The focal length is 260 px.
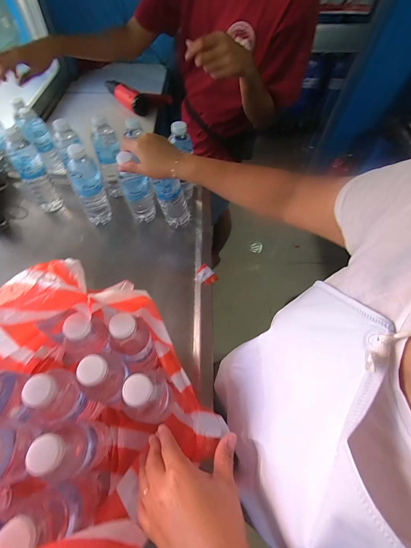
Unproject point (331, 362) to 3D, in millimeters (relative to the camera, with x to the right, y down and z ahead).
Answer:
(111, 77, 248)

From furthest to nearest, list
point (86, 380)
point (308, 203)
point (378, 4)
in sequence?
1. point (378, 4)
2. point (308, 203)
3. point (86, 380)

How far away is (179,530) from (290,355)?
0.580 ft

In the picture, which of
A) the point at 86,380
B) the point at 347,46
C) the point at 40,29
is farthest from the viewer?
the point at 347,46

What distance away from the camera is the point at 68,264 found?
329 mm

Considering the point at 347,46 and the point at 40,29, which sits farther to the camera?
the point at 347,46

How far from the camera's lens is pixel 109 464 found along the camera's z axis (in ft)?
1.400

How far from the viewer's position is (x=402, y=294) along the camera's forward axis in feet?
0.725

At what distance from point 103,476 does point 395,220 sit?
0.520 metres

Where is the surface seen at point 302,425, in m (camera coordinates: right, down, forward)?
(0.085, 0.131, 0.247)

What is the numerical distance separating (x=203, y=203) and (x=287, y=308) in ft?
1.554

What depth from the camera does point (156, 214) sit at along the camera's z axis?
67.0cm

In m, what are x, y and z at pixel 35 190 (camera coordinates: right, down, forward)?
(-0.409, -0.204, 0.599)

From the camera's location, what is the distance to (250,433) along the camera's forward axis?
0.330 metres

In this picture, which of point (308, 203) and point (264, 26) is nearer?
point (308, 203)

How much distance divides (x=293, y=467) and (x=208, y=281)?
38.5 centimetres

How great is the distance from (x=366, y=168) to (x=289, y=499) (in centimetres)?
141.3

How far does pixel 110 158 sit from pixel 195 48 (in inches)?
11.55

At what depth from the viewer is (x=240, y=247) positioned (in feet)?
5.831

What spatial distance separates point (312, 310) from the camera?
28.5cm

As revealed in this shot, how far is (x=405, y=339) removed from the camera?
0.669 ft

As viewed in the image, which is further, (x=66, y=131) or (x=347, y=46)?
(x=347, y=46)

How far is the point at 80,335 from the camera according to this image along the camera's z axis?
0.330 metres
